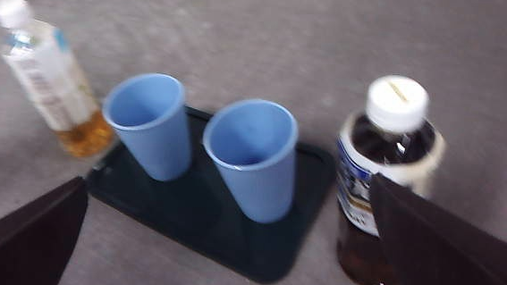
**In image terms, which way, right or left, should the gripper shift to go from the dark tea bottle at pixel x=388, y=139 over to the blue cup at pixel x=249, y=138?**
left

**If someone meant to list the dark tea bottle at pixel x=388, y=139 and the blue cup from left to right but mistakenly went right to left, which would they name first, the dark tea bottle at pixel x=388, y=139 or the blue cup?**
the dark tea bottle

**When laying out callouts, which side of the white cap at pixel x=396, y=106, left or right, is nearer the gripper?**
left

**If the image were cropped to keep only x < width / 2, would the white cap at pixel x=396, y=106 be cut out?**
yes

